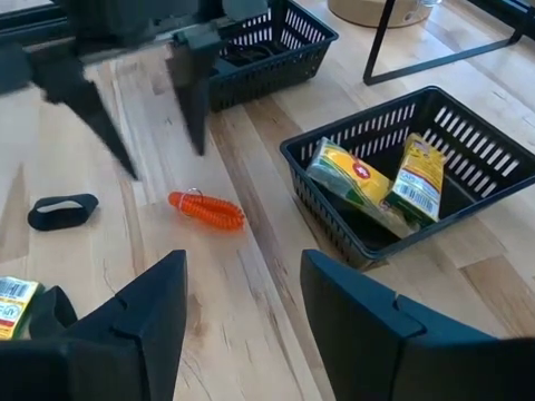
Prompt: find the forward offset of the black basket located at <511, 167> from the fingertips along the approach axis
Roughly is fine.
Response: about 16 cm

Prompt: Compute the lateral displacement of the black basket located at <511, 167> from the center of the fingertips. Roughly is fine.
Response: right by 21 cm

